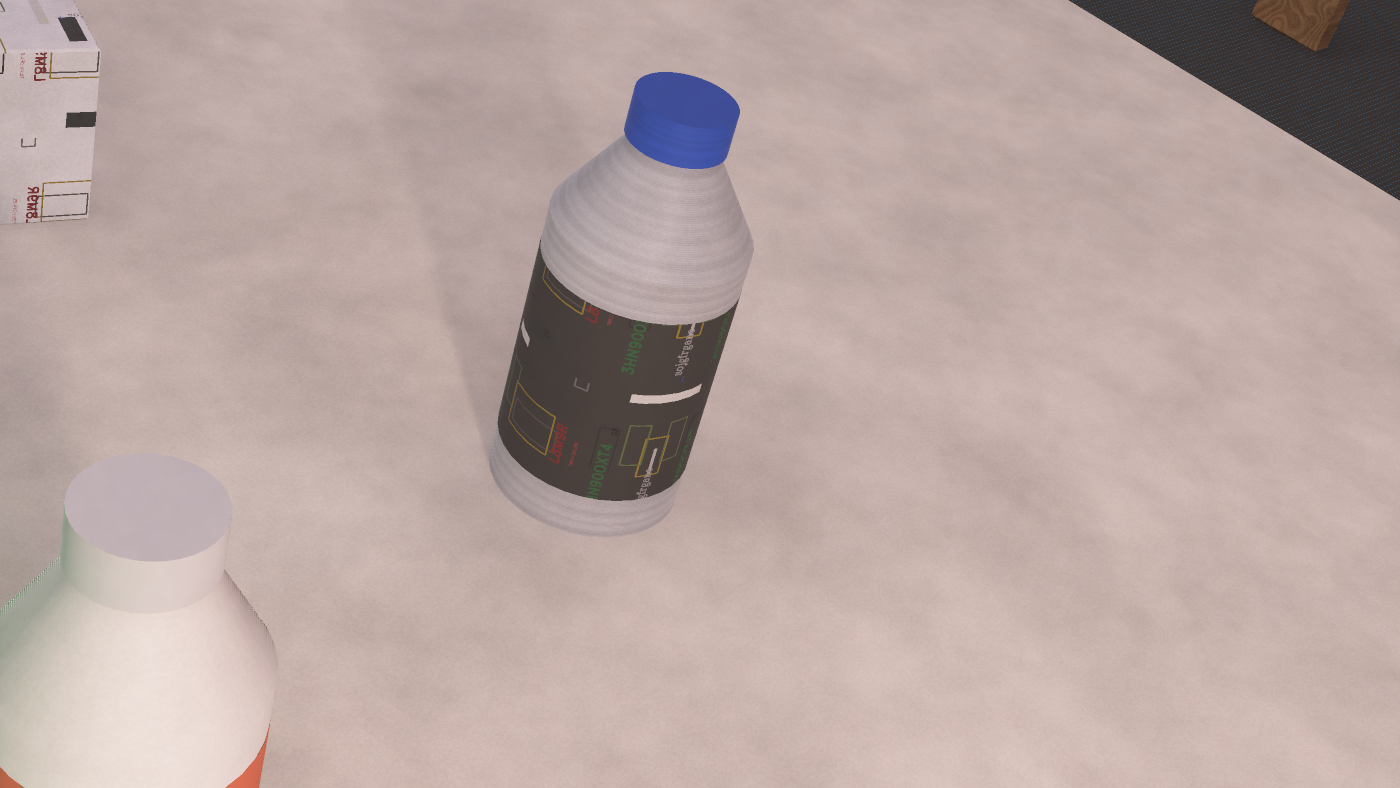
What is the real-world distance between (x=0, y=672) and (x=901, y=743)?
27.1 centimetres

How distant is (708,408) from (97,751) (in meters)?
0.327

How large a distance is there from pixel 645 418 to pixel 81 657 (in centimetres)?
23.5

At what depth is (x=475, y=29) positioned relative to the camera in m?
0.837

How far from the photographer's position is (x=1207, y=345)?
2.556ft

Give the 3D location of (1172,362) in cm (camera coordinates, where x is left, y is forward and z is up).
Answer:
(-18.4, 76.2, 1.2)

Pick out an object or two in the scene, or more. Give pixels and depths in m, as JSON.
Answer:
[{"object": "bottle", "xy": [626, 318], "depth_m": 0.546}]

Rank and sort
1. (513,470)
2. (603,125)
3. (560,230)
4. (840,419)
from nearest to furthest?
(560,230) → (513,470) → (840,419) → (603,125)

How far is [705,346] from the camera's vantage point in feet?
1.844

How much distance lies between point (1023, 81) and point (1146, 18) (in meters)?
2.224

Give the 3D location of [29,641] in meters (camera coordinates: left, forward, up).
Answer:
(0.125, 0.364, -0.046)

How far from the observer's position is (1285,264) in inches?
33.55

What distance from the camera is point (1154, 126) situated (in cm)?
93.2

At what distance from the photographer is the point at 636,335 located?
54.9 cm

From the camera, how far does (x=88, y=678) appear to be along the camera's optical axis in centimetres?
35.9

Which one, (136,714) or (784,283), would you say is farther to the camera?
(784,283)

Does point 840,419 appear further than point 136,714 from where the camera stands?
Yes

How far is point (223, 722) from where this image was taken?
0.371 meters
